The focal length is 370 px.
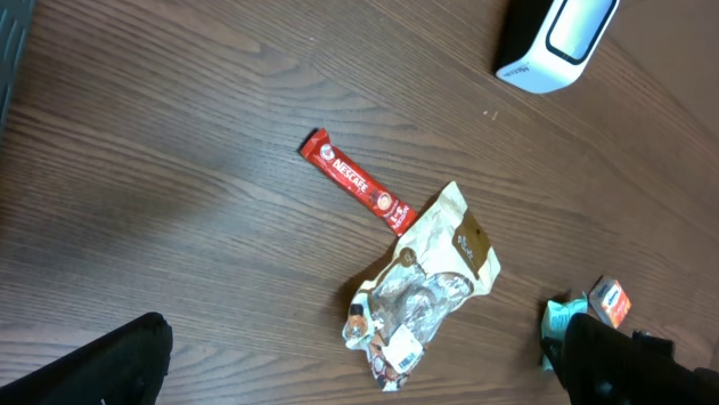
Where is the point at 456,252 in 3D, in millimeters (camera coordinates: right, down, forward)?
(114, 59, 433)

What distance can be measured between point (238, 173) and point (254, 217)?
0.044m

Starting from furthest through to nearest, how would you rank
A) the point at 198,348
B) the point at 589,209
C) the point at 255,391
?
the point at 589,209 → the point at 255,391 → the point at 198,348

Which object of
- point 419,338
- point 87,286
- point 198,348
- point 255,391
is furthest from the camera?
point 419,338

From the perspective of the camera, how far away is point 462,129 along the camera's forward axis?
449 millimetres

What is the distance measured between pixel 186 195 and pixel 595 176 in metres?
0.579

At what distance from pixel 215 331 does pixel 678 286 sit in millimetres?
872

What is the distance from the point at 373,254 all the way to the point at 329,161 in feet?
0.394

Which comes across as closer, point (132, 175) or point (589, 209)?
point (132, 175)

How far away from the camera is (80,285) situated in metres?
0.301

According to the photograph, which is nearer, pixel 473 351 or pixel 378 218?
pixel 378 218

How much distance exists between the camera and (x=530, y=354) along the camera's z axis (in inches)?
22.10

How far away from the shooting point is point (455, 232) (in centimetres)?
43.7

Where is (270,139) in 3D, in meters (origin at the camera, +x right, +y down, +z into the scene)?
(-0.084, -0.060, 0.352)

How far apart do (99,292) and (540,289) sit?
0.550 meters

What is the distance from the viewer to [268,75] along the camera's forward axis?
1.127ft

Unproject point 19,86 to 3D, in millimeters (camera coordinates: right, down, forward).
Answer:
(-248, -85, 269)

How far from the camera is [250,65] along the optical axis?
0.335 m

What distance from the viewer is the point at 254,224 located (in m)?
0.356

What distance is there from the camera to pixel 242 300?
36.0 cm

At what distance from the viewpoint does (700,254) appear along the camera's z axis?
759 mm

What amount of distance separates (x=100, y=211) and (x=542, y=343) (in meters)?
0.580

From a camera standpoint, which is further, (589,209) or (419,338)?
(589,209)
